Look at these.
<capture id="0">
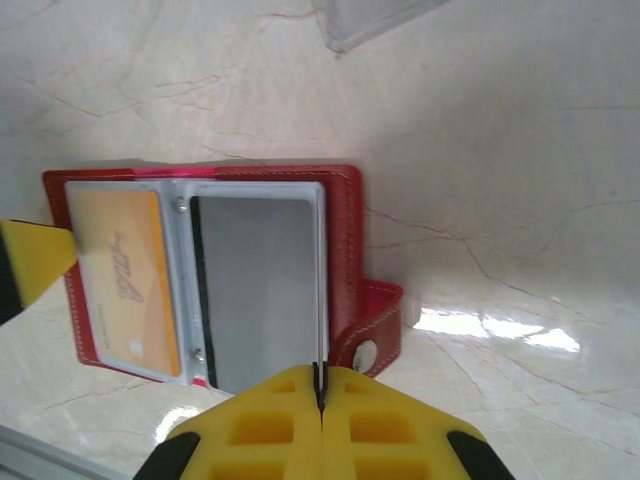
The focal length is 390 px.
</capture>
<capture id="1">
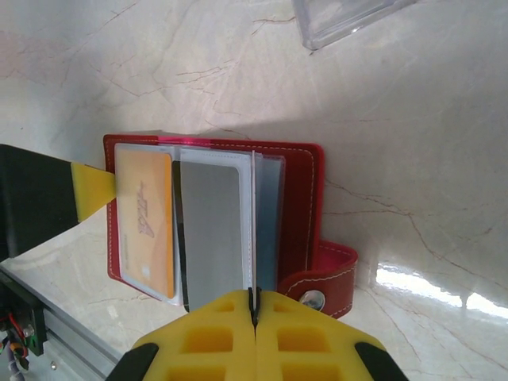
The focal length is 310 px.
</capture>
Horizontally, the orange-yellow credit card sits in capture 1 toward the left.
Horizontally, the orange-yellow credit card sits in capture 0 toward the left.
